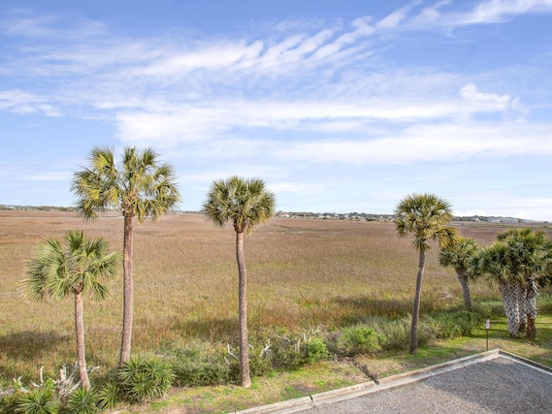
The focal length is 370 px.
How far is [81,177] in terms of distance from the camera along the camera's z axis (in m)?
11.3

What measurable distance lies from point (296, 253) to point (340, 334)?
2685 centimetres

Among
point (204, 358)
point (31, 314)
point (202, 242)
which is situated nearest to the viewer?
point (204, 358)

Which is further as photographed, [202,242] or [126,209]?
[202,242]

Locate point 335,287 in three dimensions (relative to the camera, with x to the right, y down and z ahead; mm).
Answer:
(4235, 5768, 26382)

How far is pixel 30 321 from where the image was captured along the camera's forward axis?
1742 centimetres

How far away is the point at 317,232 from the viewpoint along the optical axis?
241 ft

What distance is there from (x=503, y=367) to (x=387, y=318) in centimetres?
581

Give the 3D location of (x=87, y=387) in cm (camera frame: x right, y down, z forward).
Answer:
(-529, 508, 1038)

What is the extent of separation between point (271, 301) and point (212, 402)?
1114 cm

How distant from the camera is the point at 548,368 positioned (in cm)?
1319

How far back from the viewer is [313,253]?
43.0 meters

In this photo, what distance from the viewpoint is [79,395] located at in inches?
383

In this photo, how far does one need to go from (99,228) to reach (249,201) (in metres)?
56.9

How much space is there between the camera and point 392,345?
50.1 feet

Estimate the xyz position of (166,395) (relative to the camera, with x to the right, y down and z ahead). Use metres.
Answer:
(-3.29, 5.65, 11.07)

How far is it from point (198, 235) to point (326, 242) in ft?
68.8

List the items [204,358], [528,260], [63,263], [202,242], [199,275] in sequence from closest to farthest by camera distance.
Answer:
[63,263] < [204,358] < [528,260] < [199,275] < [202,242]

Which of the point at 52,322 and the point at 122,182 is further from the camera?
the point at 52,322

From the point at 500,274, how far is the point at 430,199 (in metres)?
5.15

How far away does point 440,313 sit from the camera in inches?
750

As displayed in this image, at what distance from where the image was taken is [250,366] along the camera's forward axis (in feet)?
41.5

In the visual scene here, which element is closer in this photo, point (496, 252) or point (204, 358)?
point (204, 358)
